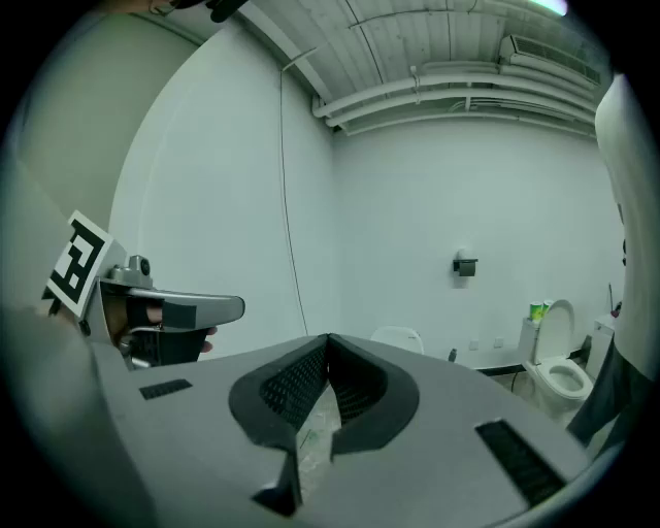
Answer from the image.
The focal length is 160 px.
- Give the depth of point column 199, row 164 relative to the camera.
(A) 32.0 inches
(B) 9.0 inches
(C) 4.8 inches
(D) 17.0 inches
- (D) 17.0 inches
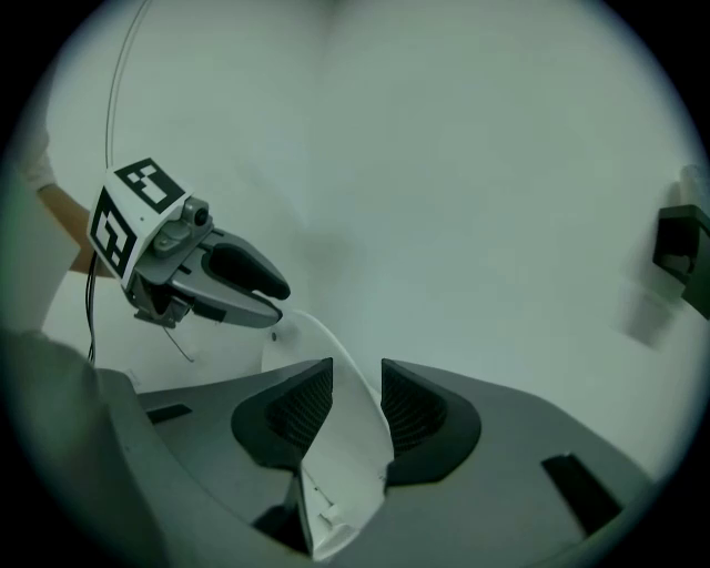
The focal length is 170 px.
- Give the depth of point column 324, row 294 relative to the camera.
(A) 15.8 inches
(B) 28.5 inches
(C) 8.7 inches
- (B) 28.5 inches
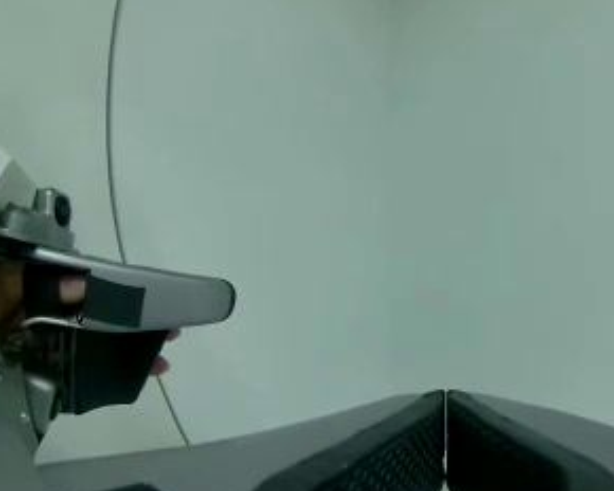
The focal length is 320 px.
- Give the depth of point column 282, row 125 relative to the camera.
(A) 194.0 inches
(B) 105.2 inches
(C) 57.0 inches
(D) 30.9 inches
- (D) 30.9 inches
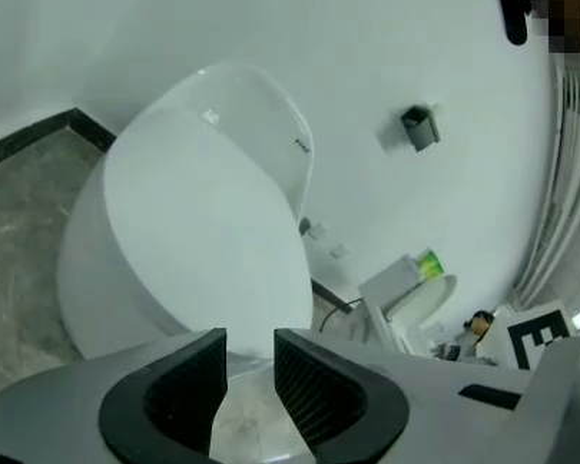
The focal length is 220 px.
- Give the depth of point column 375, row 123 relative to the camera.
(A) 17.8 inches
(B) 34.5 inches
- (B) 34.5 inches
